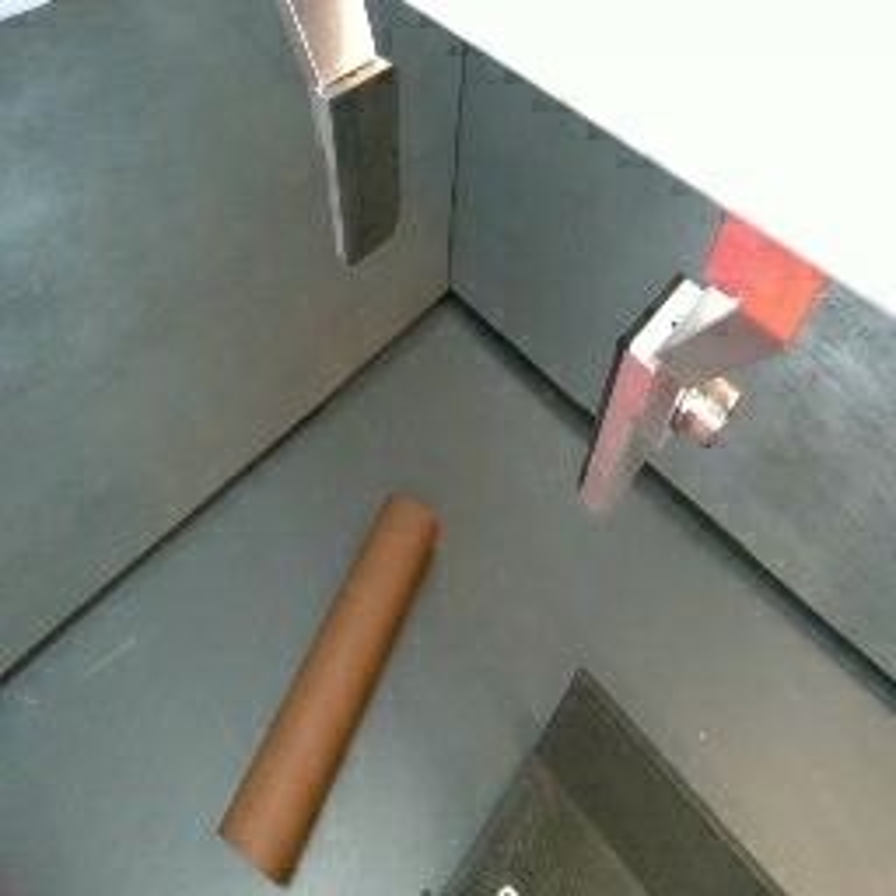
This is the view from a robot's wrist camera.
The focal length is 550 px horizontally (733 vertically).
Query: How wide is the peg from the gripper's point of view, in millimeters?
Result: ~34 mm.
